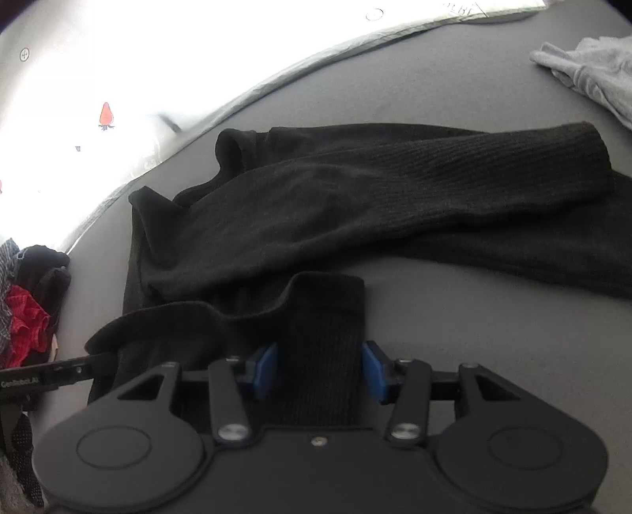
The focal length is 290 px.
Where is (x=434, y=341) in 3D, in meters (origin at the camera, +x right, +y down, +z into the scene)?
(0.063, 0.038, 0.155)

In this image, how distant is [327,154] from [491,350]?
0.658 ft

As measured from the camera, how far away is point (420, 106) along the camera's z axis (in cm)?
24.8

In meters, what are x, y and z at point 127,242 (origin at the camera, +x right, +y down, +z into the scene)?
(-0.311, -0.051, 0.394)

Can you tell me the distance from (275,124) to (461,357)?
341mm

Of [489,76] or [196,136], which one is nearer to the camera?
[489,76]

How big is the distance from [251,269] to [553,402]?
0.211 m

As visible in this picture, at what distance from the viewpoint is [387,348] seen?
16.5cm

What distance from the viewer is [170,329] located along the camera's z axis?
0.178 meters

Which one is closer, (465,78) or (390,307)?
(390,307)

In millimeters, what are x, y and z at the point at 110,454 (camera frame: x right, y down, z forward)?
(-43, 36, 40)

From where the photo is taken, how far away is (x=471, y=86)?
0.233m

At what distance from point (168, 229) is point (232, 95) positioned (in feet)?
0.888

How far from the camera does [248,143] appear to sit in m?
0.278

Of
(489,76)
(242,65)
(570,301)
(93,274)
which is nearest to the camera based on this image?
(570,301)

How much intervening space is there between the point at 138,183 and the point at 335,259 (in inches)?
20.32

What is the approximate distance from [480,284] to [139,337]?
9.17 inches

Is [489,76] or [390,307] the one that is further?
[489,76]

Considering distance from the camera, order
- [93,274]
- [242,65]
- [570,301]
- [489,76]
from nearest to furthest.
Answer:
[570,301]
[489,76]
[242,65]
[93,274]

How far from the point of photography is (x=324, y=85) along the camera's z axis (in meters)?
0.343

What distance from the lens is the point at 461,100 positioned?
230 mm

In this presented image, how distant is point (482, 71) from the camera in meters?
0.237

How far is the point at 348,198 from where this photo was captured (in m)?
0.196
